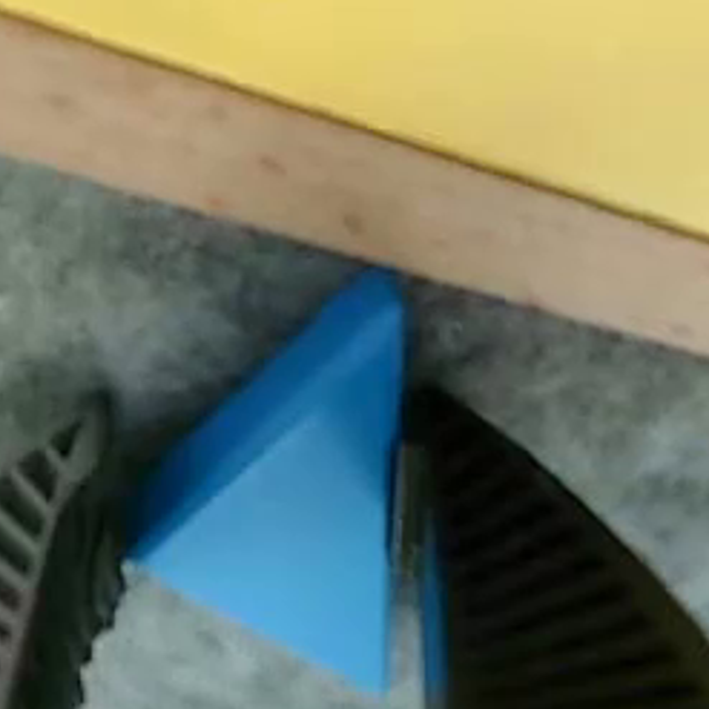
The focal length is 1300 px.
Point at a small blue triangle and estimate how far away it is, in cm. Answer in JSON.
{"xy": [265, 509], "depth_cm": 11.4}
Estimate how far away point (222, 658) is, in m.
0.136
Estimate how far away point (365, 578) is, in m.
0.120
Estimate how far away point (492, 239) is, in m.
0.101
